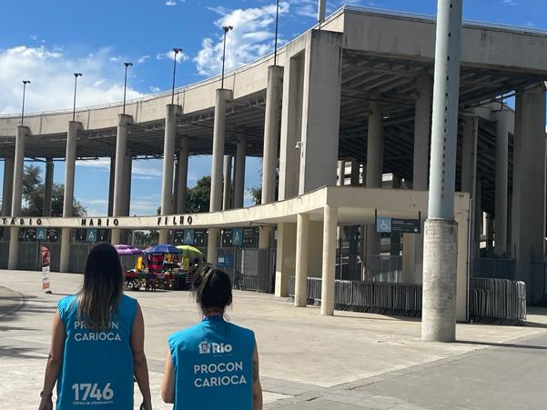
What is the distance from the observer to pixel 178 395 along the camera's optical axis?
9.95 ft

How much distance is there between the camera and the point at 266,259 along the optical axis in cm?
3606

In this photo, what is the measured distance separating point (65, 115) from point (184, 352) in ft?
178

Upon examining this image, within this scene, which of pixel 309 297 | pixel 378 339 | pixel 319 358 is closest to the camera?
pixel 319 358

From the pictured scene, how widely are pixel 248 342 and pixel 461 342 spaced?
14.0 meters

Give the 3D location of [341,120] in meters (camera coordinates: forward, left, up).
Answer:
(46.28, -4.58, 5.77)

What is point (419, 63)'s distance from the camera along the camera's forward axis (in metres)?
33.0

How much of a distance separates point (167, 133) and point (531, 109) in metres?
22.4

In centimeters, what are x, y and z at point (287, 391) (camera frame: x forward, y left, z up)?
(872, -17, -245)

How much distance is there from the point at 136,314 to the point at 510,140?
4579 cm

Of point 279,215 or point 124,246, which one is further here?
point 124,246

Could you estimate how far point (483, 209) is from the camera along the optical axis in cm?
6361

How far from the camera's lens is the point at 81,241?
5518 cm

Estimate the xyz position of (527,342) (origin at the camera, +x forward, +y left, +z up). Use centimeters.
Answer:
(1638, -595, -326)

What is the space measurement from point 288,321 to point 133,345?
16.1 meters

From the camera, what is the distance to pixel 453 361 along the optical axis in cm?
1255

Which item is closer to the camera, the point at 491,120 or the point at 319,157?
the point at 319,157

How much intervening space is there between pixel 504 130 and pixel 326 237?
2400 cm

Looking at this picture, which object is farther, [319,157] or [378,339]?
[319,157]

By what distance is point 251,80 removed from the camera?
3851cm

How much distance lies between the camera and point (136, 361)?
353 cm

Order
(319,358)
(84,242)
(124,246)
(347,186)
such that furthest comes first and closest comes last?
(84,242) → (124,246) → (347,186) → (319,358)

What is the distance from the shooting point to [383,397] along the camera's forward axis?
8.64m
